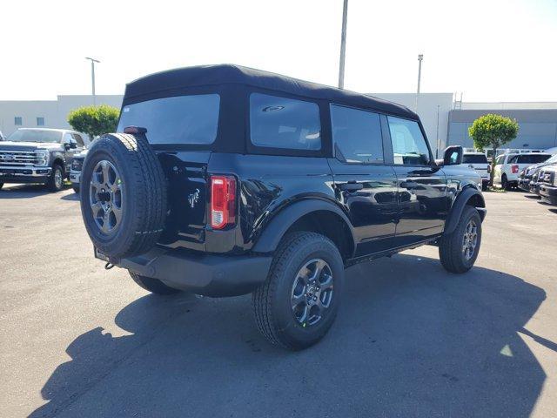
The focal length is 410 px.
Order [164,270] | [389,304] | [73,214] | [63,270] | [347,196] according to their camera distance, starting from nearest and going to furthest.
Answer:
[164,270] < [347,196] < [389,304] < [63,270] < [73,214]

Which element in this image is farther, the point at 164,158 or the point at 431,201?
the point at 431,201

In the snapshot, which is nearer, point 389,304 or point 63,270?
point 389,304

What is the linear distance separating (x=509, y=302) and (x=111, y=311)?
3946mm

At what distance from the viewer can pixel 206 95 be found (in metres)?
2.92

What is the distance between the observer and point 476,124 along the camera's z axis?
70.8ft

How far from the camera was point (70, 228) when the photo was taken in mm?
7469

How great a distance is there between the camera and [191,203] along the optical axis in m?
2.69

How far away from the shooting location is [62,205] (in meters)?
10.1

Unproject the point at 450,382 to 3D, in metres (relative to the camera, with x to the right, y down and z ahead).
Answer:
(1.13, 1.14, 2.69)

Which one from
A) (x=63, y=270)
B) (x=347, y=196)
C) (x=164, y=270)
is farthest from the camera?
(x=63, y=270)

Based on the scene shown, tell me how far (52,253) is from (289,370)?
14.3 ft

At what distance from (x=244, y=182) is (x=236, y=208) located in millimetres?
174

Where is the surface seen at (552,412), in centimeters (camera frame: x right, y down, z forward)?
(161, 120, 241)

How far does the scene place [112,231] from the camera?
2748 mm

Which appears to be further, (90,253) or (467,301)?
(90,253)

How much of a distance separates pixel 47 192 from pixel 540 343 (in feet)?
43.8

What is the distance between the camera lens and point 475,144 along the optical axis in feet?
72.4

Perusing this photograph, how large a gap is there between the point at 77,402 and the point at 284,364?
1.32 meters

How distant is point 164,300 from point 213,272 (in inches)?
71.3

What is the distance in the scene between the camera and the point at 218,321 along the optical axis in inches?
142

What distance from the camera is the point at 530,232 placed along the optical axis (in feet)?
26.7

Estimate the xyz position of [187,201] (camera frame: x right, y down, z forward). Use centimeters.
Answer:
(-60, -5, 271)
